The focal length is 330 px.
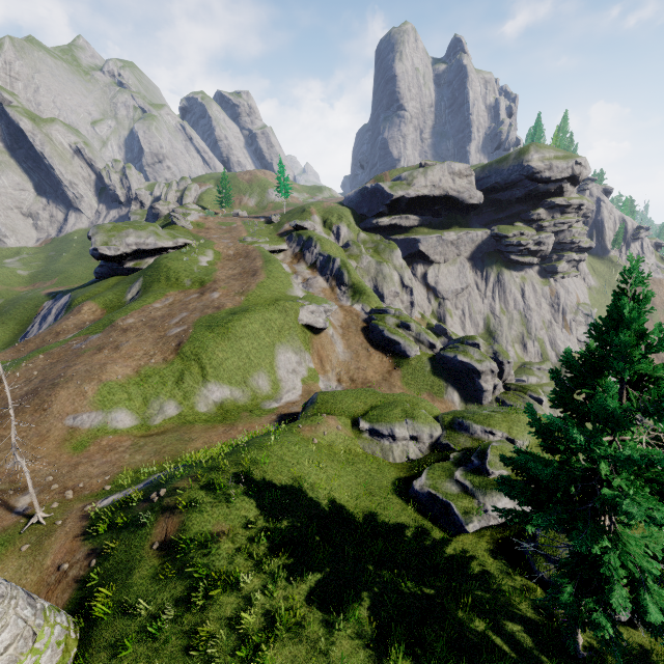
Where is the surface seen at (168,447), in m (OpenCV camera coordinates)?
(-10.44, 7.39, 21.22)

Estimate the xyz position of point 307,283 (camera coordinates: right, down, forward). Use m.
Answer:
(-3.41, -6.76, 46.50)

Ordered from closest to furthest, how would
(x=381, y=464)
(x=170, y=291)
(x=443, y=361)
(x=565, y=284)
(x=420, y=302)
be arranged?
1. (x=381, y=464)
2. (x=443, y=361)
3. (x=170, y=291)
4. (x=420, y=302)
5. (x=565, y=284)

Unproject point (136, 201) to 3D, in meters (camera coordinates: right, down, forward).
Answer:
(-46.68, -31.08, 79.25)

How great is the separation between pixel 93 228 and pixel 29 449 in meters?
40.0

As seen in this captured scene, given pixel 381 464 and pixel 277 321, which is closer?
pixel 381 464

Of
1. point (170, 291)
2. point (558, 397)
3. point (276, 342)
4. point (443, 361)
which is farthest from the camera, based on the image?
point (170, 291)

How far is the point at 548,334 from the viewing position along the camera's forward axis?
6669 centimetres

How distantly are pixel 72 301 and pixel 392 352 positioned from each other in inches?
1690

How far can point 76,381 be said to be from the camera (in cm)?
2364

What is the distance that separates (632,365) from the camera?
8156 mm

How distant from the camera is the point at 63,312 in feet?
146

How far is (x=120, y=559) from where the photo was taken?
510 inches

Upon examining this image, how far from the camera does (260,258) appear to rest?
45719 mm

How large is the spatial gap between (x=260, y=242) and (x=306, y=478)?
4392 centimetres

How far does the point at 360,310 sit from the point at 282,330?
13.2 m

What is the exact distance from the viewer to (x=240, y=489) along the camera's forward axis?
47.2 ft

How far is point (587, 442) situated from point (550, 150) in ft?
253

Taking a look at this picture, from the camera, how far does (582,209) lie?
68812mm

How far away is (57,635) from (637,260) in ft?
65.4

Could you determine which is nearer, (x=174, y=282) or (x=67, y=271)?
(x=174, y=282)

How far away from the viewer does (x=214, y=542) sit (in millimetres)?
12531

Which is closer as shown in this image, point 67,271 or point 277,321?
point 277,321
